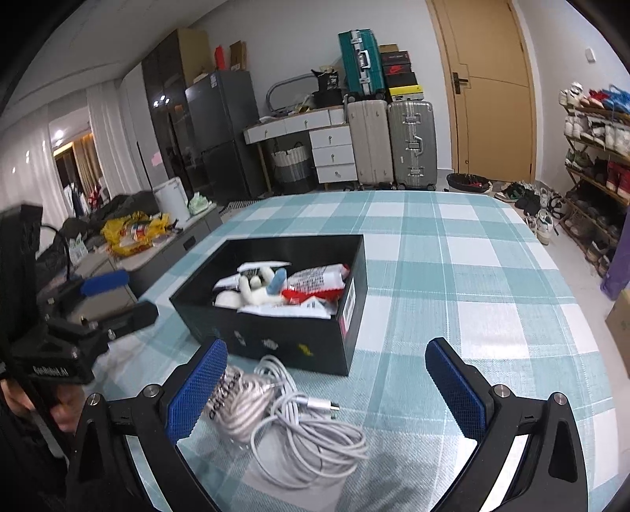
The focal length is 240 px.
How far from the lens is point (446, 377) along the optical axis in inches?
3.27

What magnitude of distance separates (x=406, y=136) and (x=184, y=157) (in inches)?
96.20

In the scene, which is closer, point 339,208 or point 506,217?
point 506,217

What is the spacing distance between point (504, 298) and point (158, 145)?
11.510 feet

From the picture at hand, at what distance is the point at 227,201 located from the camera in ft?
7.81

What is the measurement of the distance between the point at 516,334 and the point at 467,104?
230.9cm

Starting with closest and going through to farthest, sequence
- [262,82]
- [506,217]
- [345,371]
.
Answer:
[345,371]
[506,217]
[262,82]

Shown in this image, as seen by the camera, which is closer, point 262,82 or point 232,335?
point 232,335

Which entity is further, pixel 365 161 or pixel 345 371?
pixel 365 161

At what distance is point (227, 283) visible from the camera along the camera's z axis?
263 mm

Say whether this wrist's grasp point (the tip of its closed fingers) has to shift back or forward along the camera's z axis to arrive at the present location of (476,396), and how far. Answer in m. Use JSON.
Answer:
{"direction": "back", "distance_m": 0.067}

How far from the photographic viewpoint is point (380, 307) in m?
0.26

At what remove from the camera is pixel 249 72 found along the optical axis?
5.914 feet

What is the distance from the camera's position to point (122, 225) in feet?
2.86

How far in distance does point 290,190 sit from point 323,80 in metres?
1.05

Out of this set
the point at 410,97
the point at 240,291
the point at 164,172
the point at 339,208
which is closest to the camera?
the point at 240,291

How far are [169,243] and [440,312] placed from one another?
1.00 m

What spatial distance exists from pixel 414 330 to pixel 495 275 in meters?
0.15

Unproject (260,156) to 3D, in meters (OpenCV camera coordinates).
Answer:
(-0.654, -1.144, 2.113)

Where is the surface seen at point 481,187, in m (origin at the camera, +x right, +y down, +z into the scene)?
(0.745, -0.411, 0.936)

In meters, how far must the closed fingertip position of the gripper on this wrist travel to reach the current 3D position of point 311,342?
0.05

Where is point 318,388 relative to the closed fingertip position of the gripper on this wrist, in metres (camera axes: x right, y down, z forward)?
(-0.008, 0.062, 0.061)

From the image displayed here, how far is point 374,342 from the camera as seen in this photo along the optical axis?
22.2 cm

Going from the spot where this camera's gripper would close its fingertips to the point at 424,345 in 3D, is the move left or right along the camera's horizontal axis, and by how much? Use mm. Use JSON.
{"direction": "right", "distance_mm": 90}

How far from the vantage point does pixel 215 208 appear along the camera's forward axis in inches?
43.82

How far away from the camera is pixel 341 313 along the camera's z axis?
0.16m

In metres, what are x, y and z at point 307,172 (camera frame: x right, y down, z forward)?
(-0.175, -0.906, 2.047)
